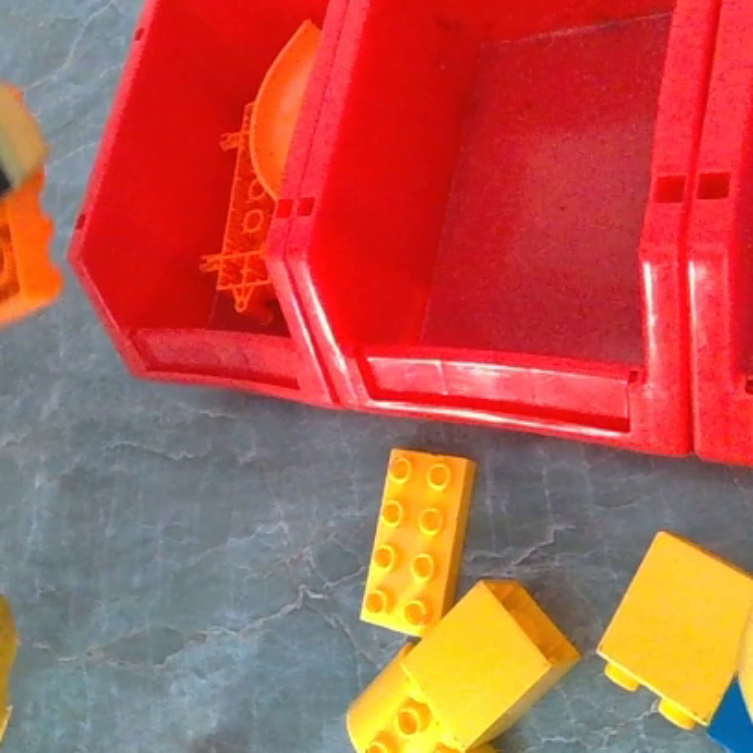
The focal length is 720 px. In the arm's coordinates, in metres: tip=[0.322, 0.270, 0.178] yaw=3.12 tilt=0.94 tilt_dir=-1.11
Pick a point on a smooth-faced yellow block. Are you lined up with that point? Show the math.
Smooth-faced yellow block: pixel (674, 632)
Spot straight below the gripper: (633, 623)
Error right in the picture ≈ 0.010 m
Error up in the picture ≈ -0.002 m
Picture right, in the arm's axes = (cos(yaw), sin(yaw)) = (cos(3.12), sin(3.12)) = (-1.000, 0.022)
Picture up, in the arm's axes = (-sin(yaw), cos(yaw)) = (-0.022, -1.000)
Move = error right × picture right + error up × picture up = 0.010 × (-1.000, 0.022) + (-0.002) × (-0.022, -1.000) = (-0.010, 0.002) m
Target = tip + move = (0.322, 0.270) + (-0.010, 0.002) = (0.312, 0.272) m
Distance to move = √((-0.010)² + 0.002²) = 0.010 m
Lined up (within 0.02 m)? 0.010 < 0.02, so yes
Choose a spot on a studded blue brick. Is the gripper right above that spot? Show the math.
Studded blue brick: pixel (731, 726)
Spot straight below the gripper: (633, 623)
Error right in the picture ≈ 0.021 m
Error up in the picture ≈ -0.024 m
Picture right, in the arm's axes = (cos(yaw), sin(yaw)) = (cos(3.12), sin(3.12)) = (-1.000, 0.022)
Picture up, in the arm's axes = (-sin(yaw), cos(yaw)) = (-0.022, -1.000)
Move = error right × picture right + error up × picture up = 0.021 × (-1.000, 0.022) + (-0.024) × (-0.022, -1.000) = (-0.020, 0.024) m
Target = tip + move = (0.322, 0.270) + (-0.020, 0.024) = (0.302, 0.294) m
Distance to move = √((-0.020)² + 0.024²) = 0.031 m
Lined up (within 0.02 m)? 0.031 ≥ 0.02, so no
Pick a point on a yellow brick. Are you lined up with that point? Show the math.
Yellow brick: pixel (429, 486)
Spot straight below the gripper: (633, 623)
Error right in the picture ≈ -0.072 m
Error up in the picture ≈ 0.047 m
Picture right, in the arm's axes = (cos(yaw), sin(yaw)) = (cos(3.12), sin(3.12)) = (-1.000, 0.022)
Picture up, in the arm's axes = (-sin(yaw), cos(yaw)) = (-0.022, -1.000)
Move = error right × picture right + error up × picture up = -0.072 × (-1.000, 0.022) + 0.047 × (-0.022, -1.000) = (0.071, -0.049) m
Target = tip + move = (0.322, 0.270) + (0.071, -0.049) = (0.393, 0.221) m
Distance to move = √(0.071² + (-0.049)²) = 0.086 m
Lined up (within 0.02 m)? 0.086 ≥ 0.02, so no
